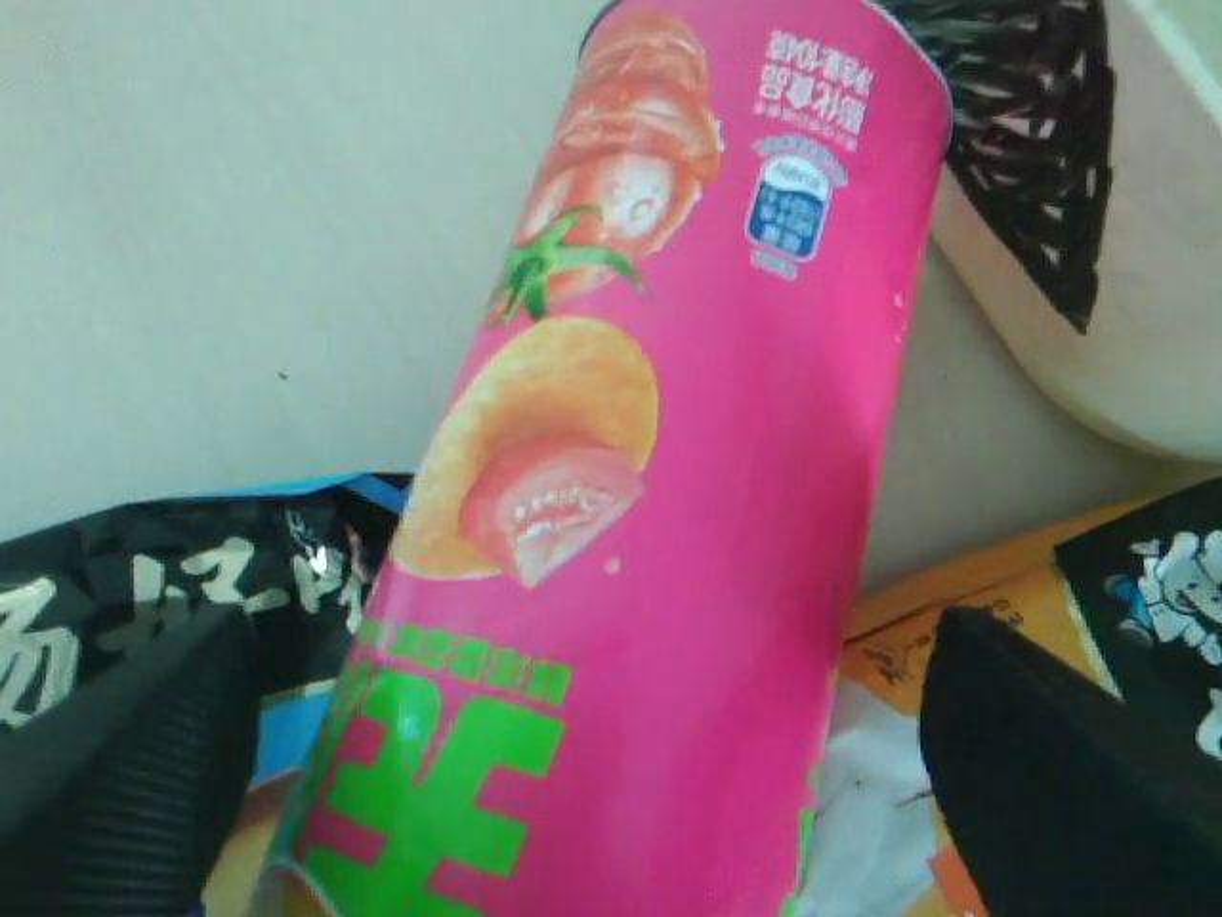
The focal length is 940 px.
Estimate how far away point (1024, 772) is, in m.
0.085
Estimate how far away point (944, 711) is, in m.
0.098
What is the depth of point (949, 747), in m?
0.097
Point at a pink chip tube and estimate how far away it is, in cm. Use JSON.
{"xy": [650, 537], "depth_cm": 10.4}
